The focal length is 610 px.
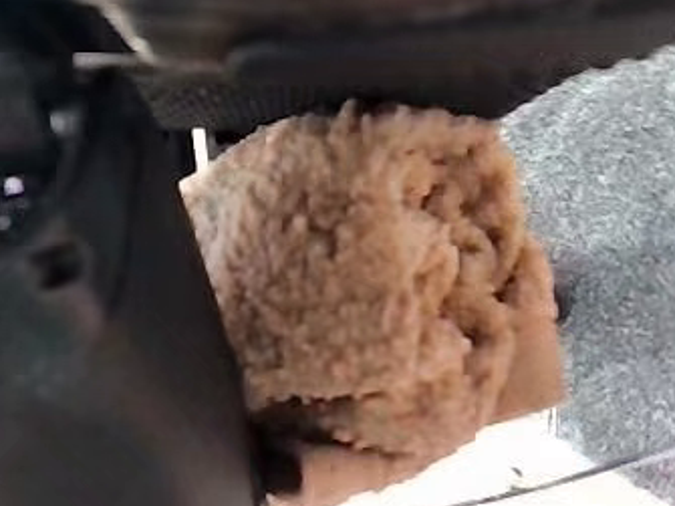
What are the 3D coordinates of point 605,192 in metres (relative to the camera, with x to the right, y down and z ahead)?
(0.236, -0.053, 0.578)

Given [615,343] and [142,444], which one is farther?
[615,343]

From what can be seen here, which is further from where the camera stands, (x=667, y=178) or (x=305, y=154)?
(x=667, y=178)

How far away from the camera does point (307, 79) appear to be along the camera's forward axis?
6.7cm

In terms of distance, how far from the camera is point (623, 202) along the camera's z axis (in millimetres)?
568

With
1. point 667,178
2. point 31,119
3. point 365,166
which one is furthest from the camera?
point 667,178

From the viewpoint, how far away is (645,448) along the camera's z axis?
1.821ft

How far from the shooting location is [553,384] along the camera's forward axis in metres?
0.090

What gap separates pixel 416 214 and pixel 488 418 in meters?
0.031

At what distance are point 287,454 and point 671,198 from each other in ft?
1.772

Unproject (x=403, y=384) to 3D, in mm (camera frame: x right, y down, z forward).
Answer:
(8, 17, 78)

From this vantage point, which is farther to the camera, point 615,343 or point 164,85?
point 615,343

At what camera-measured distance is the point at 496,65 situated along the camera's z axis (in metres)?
0.065

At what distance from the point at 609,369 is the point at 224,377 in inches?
22.48

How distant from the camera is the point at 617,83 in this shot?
57.1cm

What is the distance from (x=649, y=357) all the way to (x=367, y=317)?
1.805ft

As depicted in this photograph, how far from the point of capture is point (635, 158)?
560mm

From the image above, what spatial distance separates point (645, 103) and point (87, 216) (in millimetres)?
585

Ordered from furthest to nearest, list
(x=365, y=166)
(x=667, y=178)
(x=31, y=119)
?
1. (x=667, y=178)
2. (x=365, y=166)
3. (x=31, y=119)

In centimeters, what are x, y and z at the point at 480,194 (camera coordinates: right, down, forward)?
(1.8, -0.7, 8.2)

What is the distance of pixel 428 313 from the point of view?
0.078m

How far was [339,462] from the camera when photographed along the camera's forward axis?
0.274 ft
